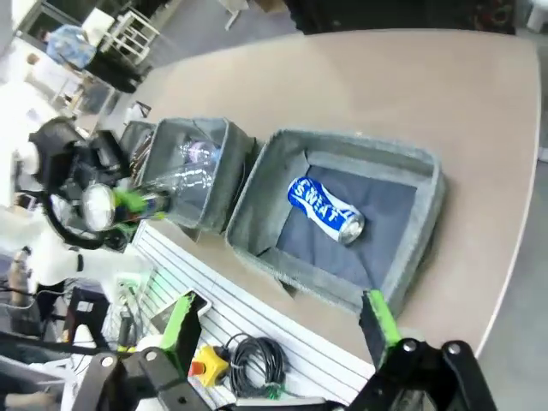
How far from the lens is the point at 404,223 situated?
1.345ft

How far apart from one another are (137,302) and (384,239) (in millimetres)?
882

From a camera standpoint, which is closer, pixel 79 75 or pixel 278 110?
pixel 278 110

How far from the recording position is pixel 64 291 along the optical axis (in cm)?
209.9

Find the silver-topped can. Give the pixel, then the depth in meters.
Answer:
(98, 206), 0.306 meters

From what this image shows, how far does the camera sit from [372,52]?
0.55m

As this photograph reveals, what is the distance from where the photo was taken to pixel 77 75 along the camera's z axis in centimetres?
366.9

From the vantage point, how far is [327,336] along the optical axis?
1.446 ft

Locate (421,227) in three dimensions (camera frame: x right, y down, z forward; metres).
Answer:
(0.166, 0.018, 0.322)

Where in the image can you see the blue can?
[325, 208]

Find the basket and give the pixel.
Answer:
[428, 183]

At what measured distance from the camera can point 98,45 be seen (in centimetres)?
384.4

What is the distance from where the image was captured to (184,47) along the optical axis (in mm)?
3444

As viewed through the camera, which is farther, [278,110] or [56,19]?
[56,19]

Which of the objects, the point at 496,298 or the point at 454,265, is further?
the point at 454,265

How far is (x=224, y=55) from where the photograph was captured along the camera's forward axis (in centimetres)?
89.7

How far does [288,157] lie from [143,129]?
679 millimetres

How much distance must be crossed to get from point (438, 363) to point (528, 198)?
370mm

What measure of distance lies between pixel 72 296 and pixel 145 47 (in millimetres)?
4266

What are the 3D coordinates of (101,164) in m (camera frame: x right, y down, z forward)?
(-0.206, -0.055, 0.325)
